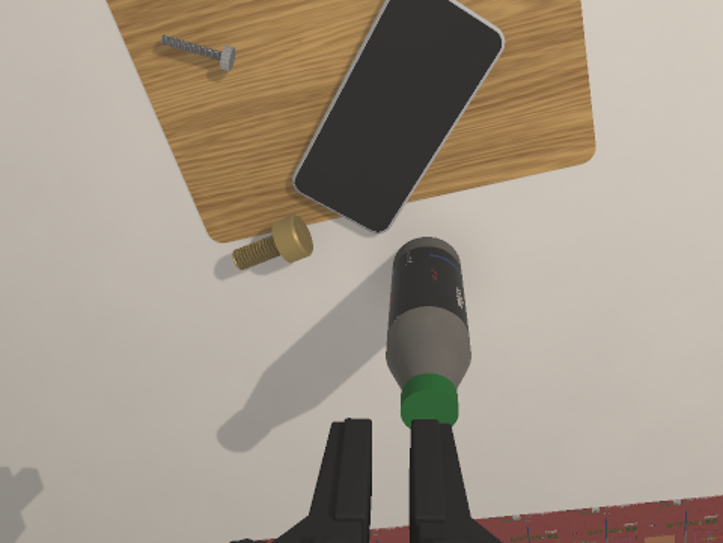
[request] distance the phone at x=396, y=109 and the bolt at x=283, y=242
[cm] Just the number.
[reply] 11.3
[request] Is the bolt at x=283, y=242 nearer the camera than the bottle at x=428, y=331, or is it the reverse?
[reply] bottle
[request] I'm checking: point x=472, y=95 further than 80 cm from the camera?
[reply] no
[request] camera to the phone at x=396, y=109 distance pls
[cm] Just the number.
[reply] 39.2
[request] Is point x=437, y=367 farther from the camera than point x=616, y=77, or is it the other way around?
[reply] point x=616, y=77
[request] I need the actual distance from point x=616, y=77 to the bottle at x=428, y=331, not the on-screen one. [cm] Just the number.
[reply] 19.7
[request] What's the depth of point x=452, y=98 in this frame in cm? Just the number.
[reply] 38.6
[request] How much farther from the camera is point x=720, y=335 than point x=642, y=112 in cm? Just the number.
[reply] 7.4
